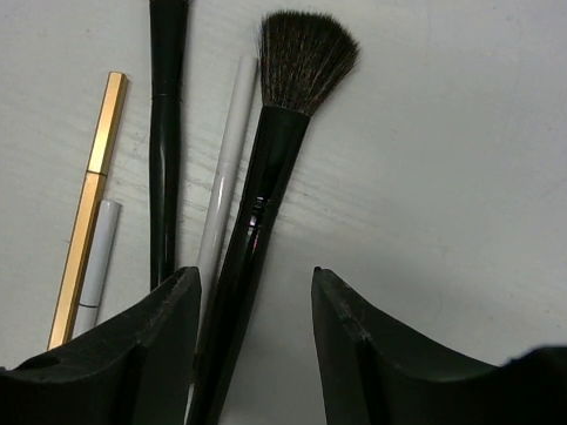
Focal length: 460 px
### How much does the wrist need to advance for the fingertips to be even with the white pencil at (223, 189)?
1.5 inches

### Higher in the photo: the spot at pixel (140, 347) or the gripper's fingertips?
The gripper's fingertips

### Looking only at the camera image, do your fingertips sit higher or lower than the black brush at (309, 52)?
Lower

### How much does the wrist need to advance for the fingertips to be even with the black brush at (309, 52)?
3.0 inches

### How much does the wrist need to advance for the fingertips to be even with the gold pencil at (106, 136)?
2.1 inches

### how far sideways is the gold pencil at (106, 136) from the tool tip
Left by 2.2 inches

